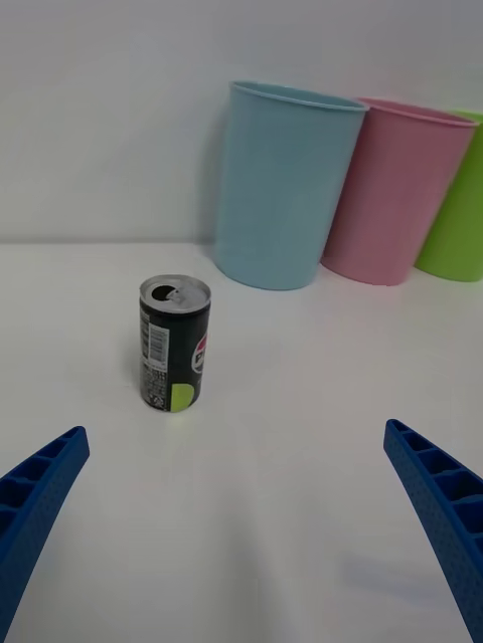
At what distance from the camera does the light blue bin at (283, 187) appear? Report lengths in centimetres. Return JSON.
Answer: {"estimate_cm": 44}
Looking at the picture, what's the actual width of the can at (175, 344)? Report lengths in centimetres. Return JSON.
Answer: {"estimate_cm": 5}
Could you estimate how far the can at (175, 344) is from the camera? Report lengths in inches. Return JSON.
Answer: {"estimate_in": 11}
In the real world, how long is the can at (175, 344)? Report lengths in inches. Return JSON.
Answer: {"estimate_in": 4}
